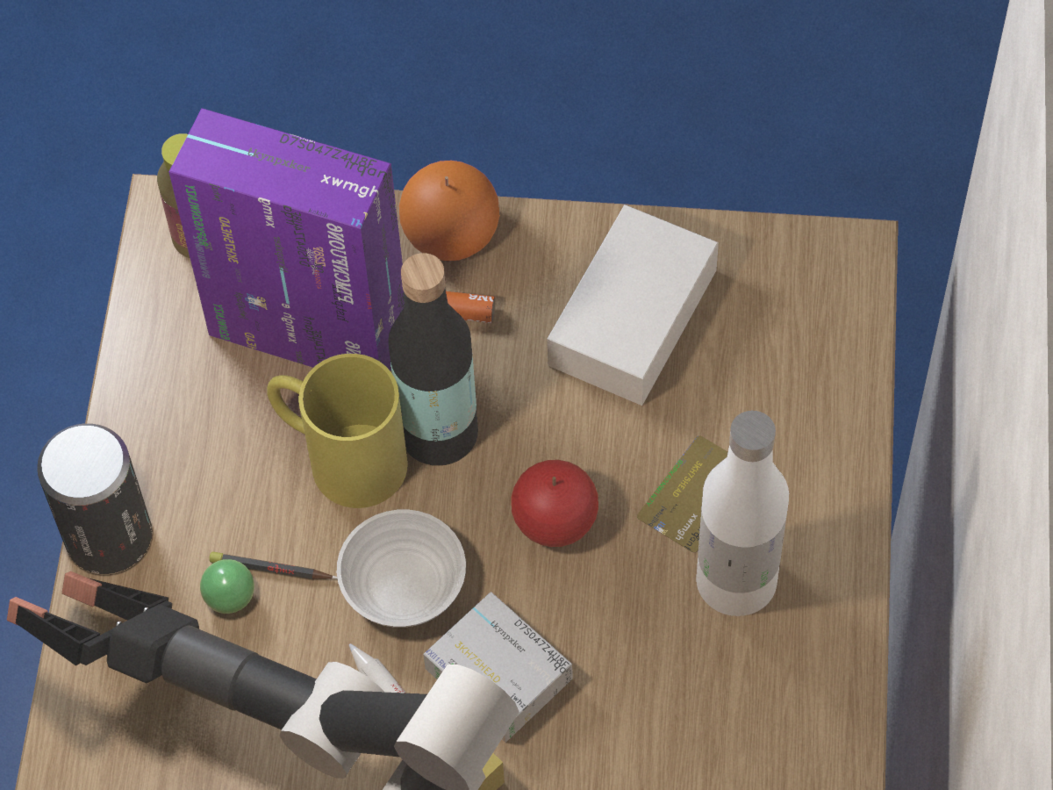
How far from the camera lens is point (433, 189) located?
2.08 meters

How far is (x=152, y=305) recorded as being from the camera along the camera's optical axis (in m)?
2.12

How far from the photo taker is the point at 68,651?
1821 millimetres

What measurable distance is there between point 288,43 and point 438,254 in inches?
39.00

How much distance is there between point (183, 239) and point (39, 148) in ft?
2.95

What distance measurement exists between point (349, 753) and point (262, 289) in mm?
396

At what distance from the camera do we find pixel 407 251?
2.13 meters

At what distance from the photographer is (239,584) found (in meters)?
1.96

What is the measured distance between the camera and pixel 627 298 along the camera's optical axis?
205.9 centimetres

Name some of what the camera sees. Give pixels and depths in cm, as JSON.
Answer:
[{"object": "mug", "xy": [348, 411], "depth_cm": 203.4}, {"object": "bottle", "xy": [742, 520], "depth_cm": 184.5}]

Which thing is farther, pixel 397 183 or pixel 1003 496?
pixel 397 183

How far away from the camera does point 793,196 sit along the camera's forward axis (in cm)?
290.5

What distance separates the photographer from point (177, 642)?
1828 millimetres

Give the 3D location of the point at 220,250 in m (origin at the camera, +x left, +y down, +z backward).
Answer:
(0.225, -0.106, -1.974)

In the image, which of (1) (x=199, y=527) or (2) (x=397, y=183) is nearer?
(1) (x=199, y=527)

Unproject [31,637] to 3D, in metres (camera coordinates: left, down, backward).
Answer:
(0.493, 0.242, -2.667)

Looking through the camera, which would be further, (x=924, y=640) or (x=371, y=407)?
(x=924, y=640)

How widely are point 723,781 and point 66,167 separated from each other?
1.33 metres
